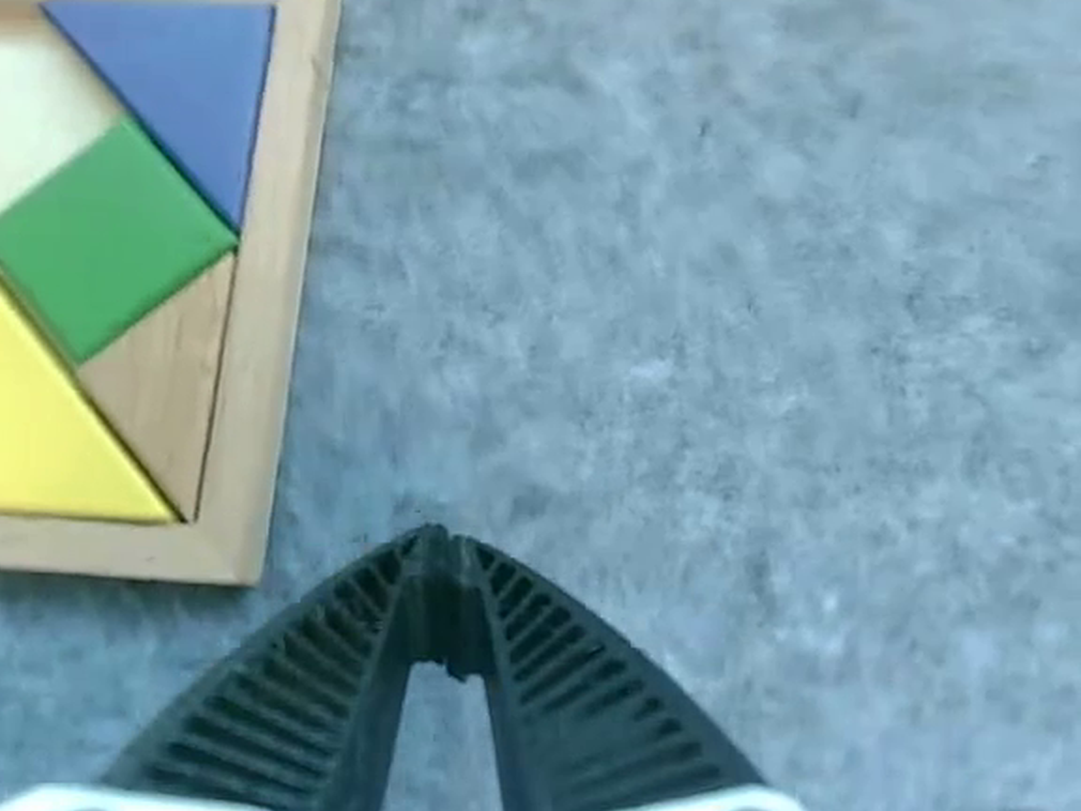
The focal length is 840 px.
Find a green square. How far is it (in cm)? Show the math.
Position in the image: (115, 231)
Endpoints: (24, 302), (183, 179)
Size in the image = sqrt((183 - 24)**2 + (302 - 179)**2) = 201 px
Physical size ~ 3.5 cm
Depth = focal length * physical size / size in the image = 840 * 3.5 / 201 = 14.6 cm
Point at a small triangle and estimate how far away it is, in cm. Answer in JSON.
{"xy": [182, 62], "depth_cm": 16.0}
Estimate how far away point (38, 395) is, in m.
0.144
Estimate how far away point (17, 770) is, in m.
0.139
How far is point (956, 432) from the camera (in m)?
0.145
